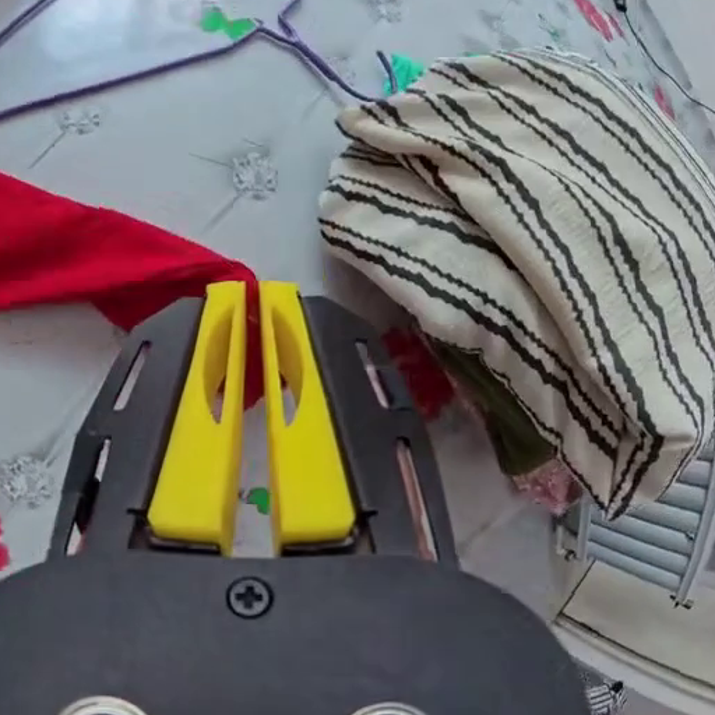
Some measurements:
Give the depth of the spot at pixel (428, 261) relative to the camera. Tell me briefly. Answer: It's roughly 0.18 meters from the lens.
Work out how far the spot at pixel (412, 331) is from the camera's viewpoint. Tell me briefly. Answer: 0.27 meters or so.
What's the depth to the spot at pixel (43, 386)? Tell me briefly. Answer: Its depth is about 0.16 meters.
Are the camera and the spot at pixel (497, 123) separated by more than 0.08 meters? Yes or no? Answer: Yes.
